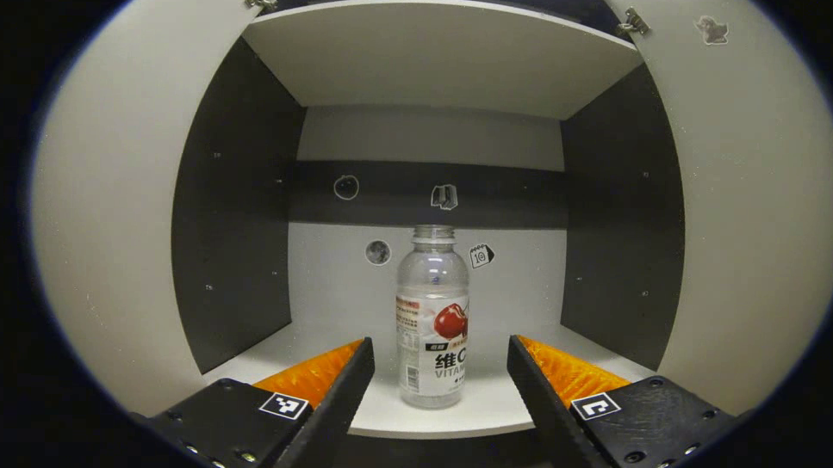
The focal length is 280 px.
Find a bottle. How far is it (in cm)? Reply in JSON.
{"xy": [432, 318], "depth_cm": 18.7}
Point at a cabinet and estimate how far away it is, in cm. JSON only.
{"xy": [444, 51], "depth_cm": 26.7}
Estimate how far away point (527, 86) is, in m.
0.339
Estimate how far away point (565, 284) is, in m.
0.435
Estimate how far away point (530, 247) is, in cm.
43.3
